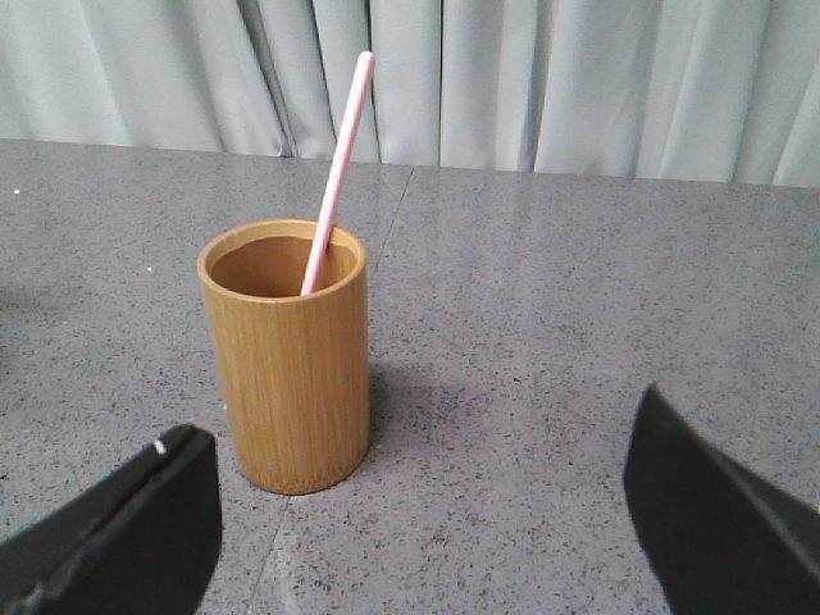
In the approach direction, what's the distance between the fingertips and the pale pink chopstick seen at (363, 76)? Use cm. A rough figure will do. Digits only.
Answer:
24
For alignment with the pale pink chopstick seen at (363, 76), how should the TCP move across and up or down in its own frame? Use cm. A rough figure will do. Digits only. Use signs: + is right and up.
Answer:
-3, 6
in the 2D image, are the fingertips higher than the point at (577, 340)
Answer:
no
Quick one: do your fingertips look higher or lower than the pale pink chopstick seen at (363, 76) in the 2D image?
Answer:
lower
